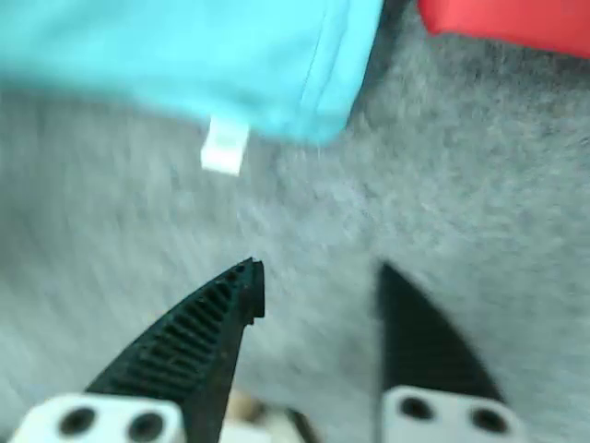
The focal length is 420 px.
please estimate depth for the surface at (443, 236)
Answer in a sentence. -> It's 17.5 cm away.
Tell me the distance from the viewpoint to the surface at (32, 143). Answer in a sentence. -> The surface at (32, 143) sits about 16.9 cm away.
What is the Euclidean distance between the surface at (240, 131) and the surface at (527, 101)? Tell me briefly. -> 10.7 cm or so.
Tell me how far into the scene the surface at (71, 15) sits, measured from the camera. Answer in a sentence. -> The camera is 14.5 cm from the surface at (71, 15).
How far away does the surface at (240, 131) sit from the point where this was shot? Tell me briefly. -> Estimated at 15.8 cm.
Distance of the surface at (527, 101) from the lens? Answer in a sentence. -> Its depth is about 15.5 cm.
